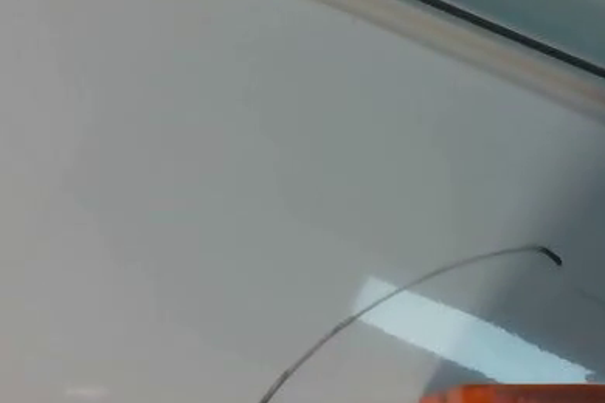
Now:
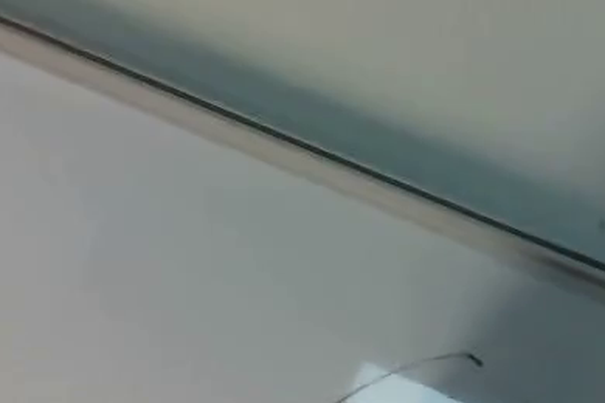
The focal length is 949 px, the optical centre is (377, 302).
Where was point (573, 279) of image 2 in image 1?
out of view
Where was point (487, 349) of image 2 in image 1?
[565, 240]
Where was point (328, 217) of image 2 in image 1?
[343, 55]
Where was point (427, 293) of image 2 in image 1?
[481, 164]
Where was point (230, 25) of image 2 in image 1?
out of view
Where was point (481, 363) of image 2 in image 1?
[559, 260]
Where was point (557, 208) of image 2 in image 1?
out of view
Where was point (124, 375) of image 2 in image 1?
[60, 274]
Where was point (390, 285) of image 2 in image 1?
[429, 152]
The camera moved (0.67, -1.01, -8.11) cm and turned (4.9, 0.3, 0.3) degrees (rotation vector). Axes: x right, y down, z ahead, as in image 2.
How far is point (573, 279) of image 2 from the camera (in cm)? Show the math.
Same point in image 1: out of view, so can't triangulate
Estimated depth: about 30.1 cm
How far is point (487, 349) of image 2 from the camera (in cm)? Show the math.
Same point in image 1: (565, 240)
Lens distortion: small
With the camera's turn undone = (565, 240) rotated by (-4.9, -0.3, -0.3) degrees = (559, 320)
Parallax in x = 559 - 487 = 72 px
Pixels from centre = 559 - 377 = 182 px
Depth = (focal length * move right - pixels from centre * move ahead) / parallax = (949 * 0.67 - 182 * (-8.11)) / 72 = (635.83 - (-1476.02)) / 72 = 2111.85 / 72 = 29.3 cm
